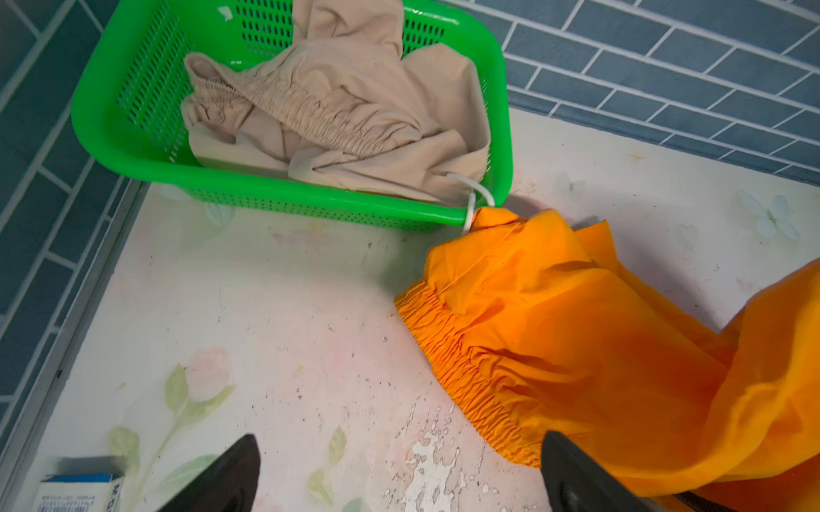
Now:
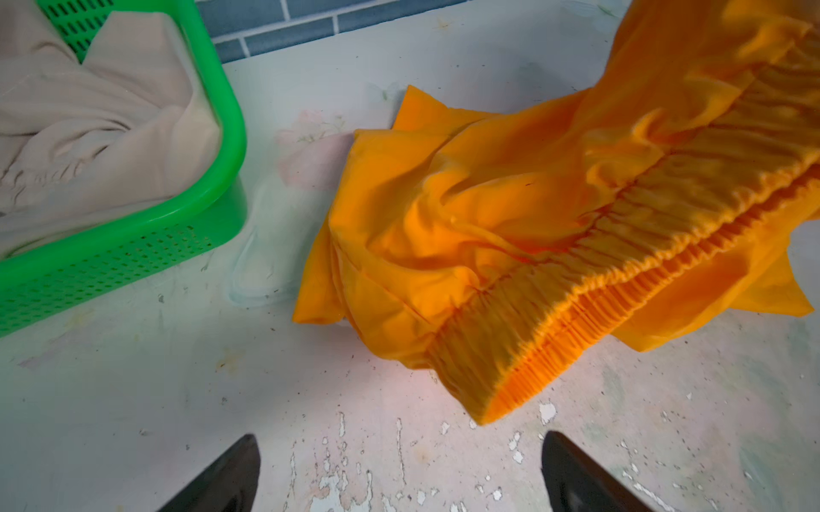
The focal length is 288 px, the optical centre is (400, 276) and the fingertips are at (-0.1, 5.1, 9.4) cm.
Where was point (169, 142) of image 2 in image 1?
[450, 160]
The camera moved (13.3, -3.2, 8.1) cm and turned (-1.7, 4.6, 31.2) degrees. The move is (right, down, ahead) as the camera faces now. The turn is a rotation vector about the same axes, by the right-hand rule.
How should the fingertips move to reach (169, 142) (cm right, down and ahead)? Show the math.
In image 1: (450, 160)
Lens distortion: small
Corrected for the turn = (450, 160) rotated by (1.7, -4.6, -31.2) degrees = (358, 147)
Disparity in x = 358 − 169 = 189 px
Pixels from centre = 358 − 400 = -42 px
Depth = (focal length × move right − pixels from centre × move ahead) / disparity = (288 × 13.3 − (-42) × 8.1) / 189 = (3830.4 − (-340.2)) / 189 = 4170.6 / 189 = 22.1 cm
Right of the camera ≈ -17.7 cm
Down from the camera ≈ -9.7 cm
Offset = (right, down, depth) − fingertips = (-17.7, -9.7, 22.1) − (-0.1, 5.1, 9.4) = (-17.6, -14.8, 12.7) cm
Is that point where the fingertips would close? no
